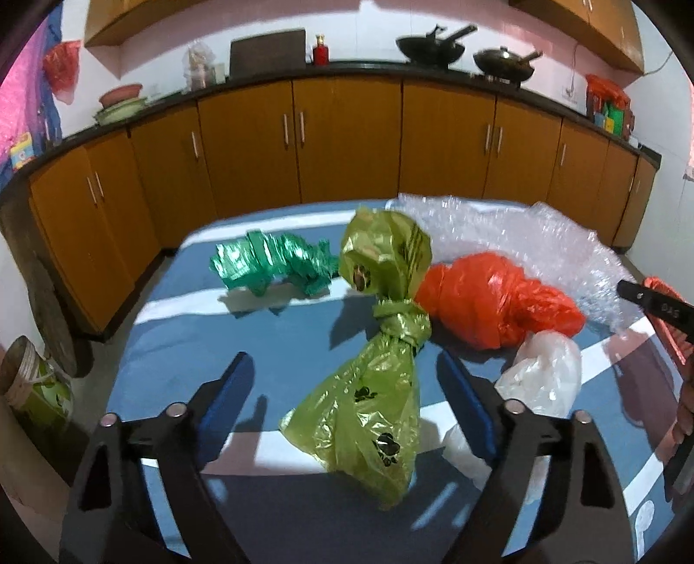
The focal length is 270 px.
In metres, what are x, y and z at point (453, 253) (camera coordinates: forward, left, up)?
(0.178, -0.076, 0.021)

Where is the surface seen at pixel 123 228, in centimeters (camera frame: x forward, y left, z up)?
(82.3, 94.5, 23.0)

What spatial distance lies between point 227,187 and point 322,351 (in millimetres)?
1001

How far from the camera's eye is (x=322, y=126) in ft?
2.707

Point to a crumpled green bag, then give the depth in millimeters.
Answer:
(273, 264), 188 millimeters

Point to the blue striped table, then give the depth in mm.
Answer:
(174, 347), 176 mm

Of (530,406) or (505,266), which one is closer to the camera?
(530,406)

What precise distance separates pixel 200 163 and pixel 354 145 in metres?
0.616

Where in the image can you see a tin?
[30, 382]

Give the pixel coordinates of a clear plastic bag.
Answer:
[542, 373]

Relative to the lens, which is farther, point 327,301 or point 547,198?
point 547,198

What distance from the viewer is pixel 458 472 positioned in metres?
0.109

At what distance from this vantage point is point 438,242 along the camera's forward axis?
18.5 centimetres

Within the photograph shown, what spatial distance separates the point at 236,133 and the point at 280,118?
178mm

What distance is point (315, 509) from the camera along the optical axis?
0.321ft

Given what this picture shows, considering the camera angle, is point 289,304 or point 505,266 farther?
point 289,304

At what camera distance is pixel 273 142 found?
0.855m

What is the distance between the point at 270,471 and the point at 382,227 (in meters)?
0.152

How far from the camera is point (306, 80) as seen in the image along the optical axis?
71.5 centimetres

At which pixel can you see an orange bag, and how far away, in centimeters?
(489, 295), 14.5 centimeters

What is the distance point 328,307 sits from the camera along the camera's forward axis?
21.1 centimetres

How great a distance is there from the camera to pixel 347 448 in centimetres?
9.7
